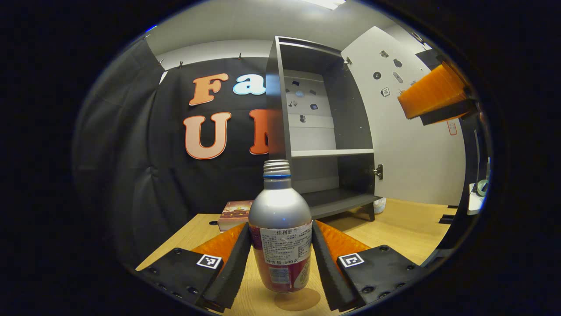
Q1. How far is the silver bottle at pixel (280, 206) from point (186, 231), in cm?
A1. ~62.7 centimeters

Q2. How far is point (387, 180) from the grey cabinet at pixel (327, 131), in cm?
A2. ~46.3 centimeters

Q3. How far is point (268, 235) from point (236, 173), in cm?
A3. ~73.2 centimeters

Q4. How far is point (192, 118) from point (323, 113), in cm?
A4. ~81.7 centimeters

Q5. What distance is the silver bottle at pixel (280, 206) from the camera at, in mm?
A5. About 117 millimeters from the camera.

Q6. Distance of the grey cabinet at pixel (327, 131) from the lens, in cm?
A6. 75.0 centimeters from the camera.

